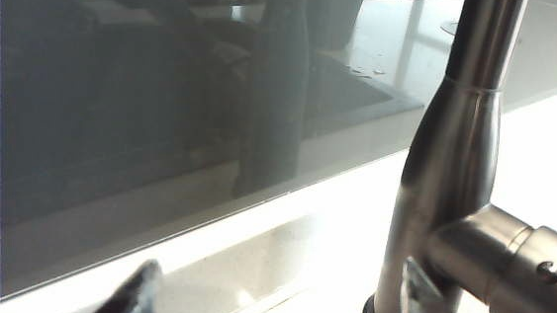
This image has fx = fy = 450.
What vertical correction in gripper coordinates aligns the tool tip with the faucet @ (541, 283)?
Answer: It's 0.06 meters down.
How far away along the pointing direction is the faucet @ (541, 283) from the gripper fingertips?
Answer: Something like 0.04 meters.
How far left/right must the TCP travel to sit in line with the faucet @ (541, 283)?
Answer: Approximately 0.09 meters to the right.
